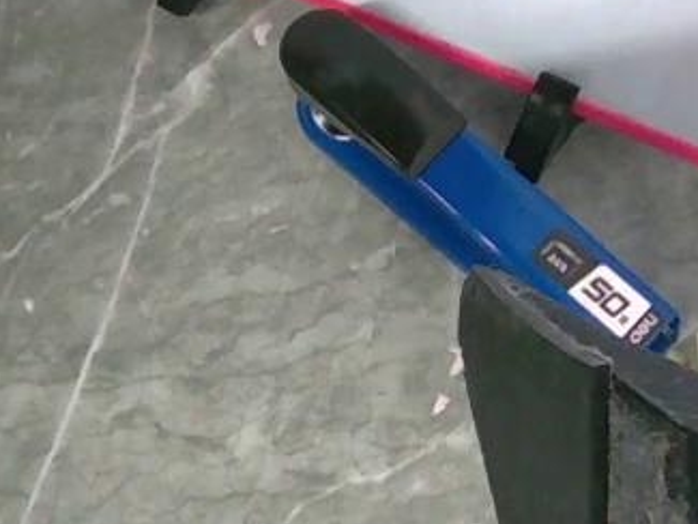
estimated 3D distance, pixel (x=273, y=91) to pixel (x=265, y=389): 0.114 metres
pixel (x=108, y=484) range from camera: 0.334 metres
estimated depth of pixel (x=175, y=499): 0.329 metres
range pixel (x=91, y=61) to pixel (x=263, y=421): 0.167 metres
pixel (x=263, y=421) range from camera: 0.329 metres
pixel (x=273, y=91) depth estimate: 0.358 metres
pixel (x=265, y=389) camera depth: 0.332 metres
viewer distance to pixel (x=222, y=153): 0.356 metres
